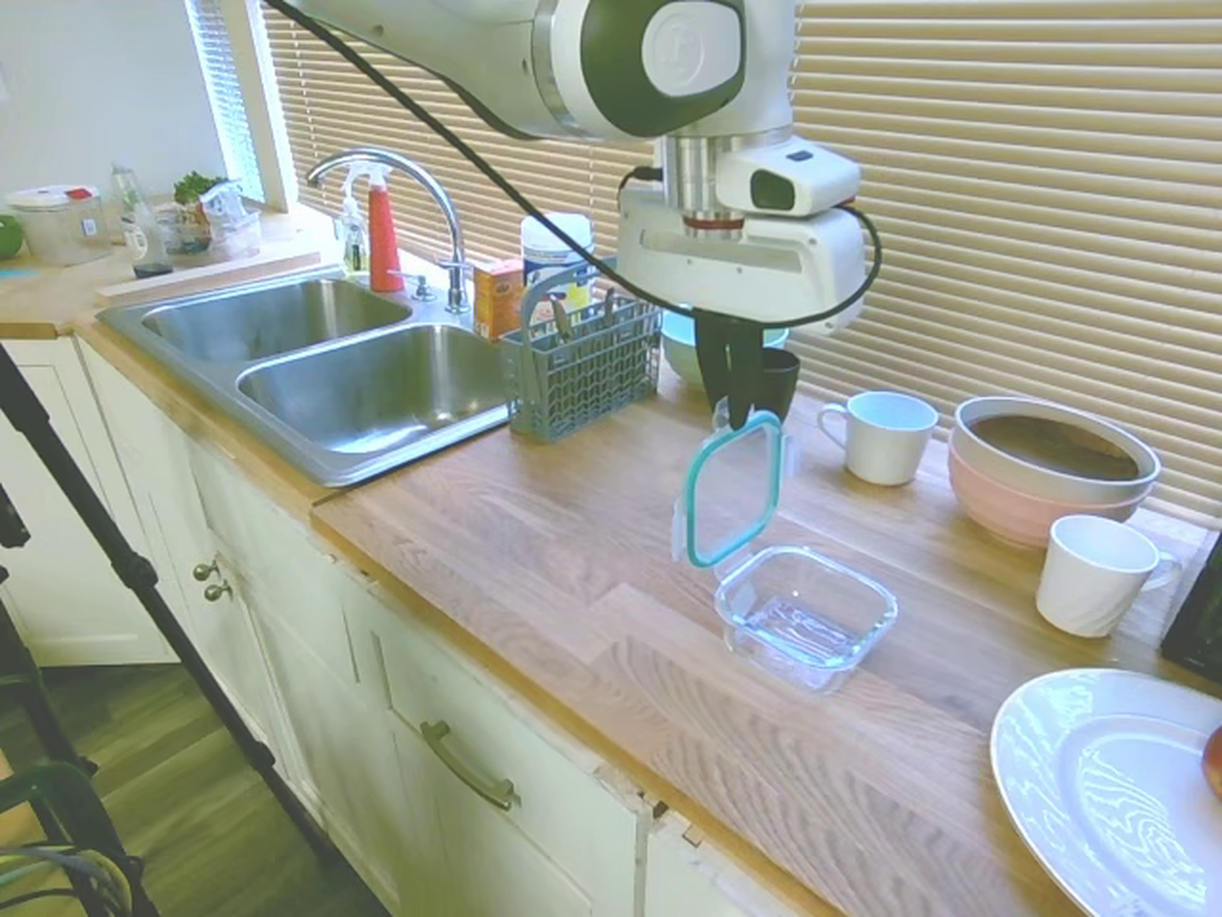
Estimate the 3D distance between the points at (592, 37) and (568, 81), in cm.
2.8
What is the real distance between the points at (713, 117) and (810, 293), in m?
0.124
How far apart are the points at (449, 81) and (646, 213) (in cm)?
16.3
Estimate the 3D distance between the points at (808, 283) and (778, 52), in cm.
13.7
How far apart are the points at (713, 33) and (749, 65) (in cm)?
5.1
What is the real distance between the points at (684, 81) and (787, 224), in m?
0.112
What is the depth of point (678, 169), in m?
0.488
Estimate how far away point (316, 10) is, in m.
0.383
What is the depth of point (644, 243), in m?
0.573
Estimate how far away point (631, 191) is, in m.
0.579
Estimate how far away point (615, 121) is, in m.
0.405
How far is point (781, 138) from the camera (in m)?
0.472
